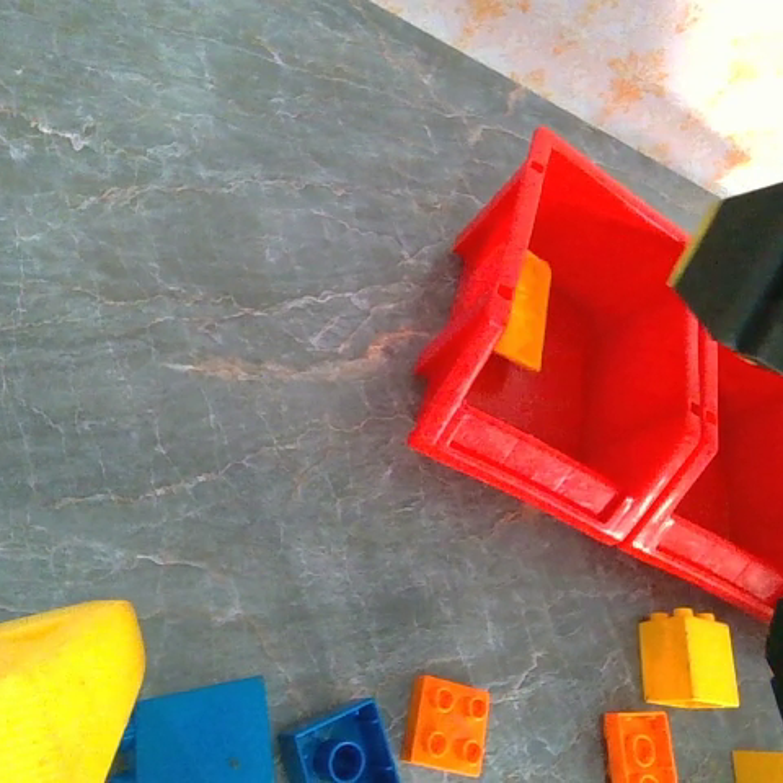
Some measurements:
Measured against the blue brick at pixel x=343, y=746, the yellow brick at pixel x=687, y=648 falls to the right in the image.
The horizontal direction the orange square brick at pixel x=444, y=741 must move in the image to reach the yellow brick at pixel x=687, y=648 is right.
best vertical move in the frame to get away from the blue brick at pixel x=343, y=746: up
